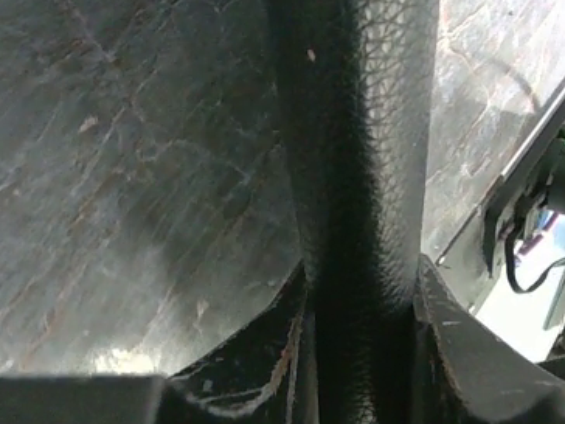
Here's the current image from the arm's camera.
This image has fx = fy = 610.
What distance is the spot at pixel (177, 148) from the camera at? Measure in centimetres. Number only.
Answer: 15.6
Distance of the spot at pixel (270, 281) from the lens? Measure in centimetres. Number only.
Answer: 21.2
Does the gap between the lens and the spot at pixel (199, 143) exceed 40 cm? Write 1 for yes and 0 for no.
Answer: 0
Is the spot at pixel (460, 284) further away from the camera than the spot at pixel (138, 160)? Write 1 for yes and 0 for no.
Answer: 1
